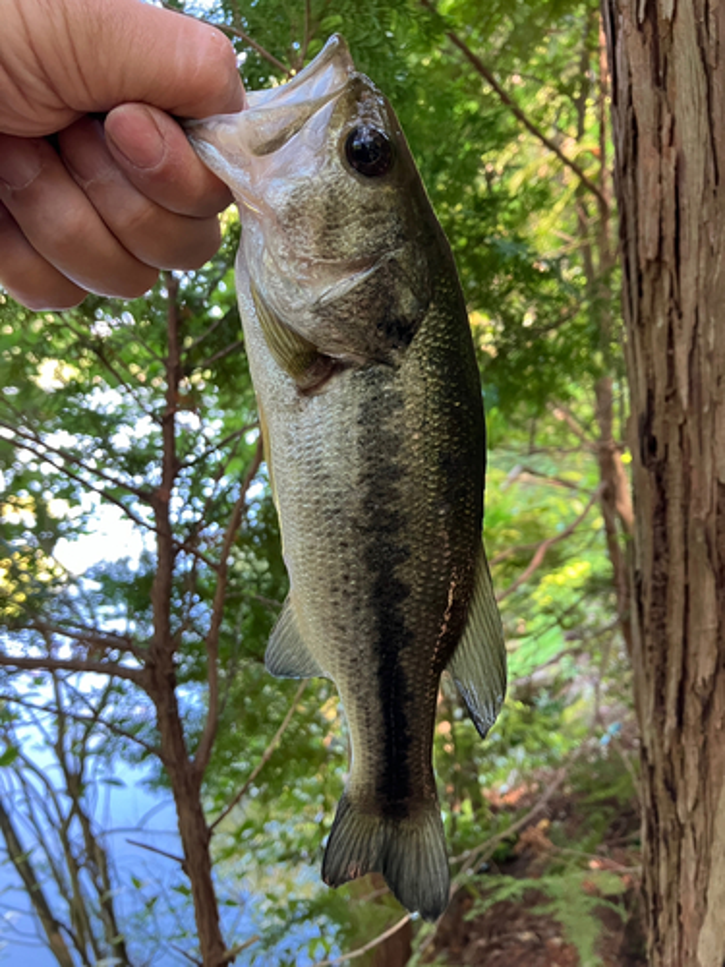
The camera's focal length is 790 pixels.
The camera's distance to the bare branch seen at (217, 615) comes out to 84.2 cm.
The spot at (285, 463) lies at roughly 52.1 cm from the camera.
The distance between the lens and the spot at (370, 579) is 52.6 cm.
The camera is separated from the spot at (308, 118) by 50.9 cm.
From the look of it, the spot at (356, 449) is 50.8 cm from the camera.
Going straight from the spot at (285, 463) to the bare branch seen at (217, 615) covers 37.1 cm.
